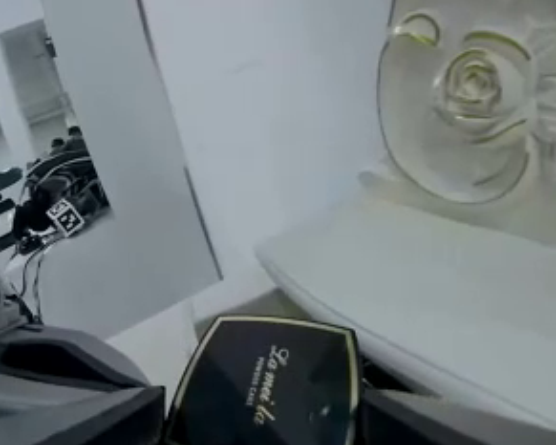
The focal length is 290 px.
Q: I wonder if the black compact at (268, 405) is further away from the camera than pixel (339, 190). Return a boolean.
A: false
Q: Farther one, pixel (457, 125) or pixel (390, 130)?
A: pixel (390, 130)
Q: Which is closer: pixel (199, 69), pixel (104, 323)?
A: pixel (199, 69)
